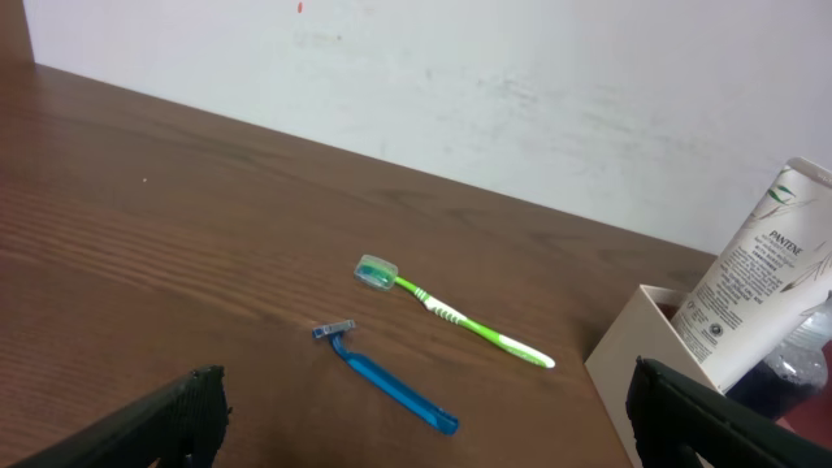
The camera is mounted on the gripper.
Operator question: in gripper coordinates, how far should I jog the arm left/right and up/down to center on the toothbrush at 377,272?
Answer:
The gripper should go 1.4 inches to the left and 4.8 inches down.
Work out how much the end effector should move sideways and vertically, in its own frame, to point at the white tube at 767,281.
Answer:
The in-plane displacement from the gripper axis to the white tube at 767,281 amounts to 7.8 inches to the right and 2.2 inches down.
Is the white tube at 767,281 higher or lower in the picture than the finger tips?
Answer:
In the picture, the white tube at 767,281 appears higher than the finger tips.
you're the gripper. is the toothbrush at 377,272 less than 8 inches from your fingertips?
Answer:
no
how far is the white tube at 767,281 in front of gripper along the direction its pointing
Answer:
Approx. 5.1 inches.
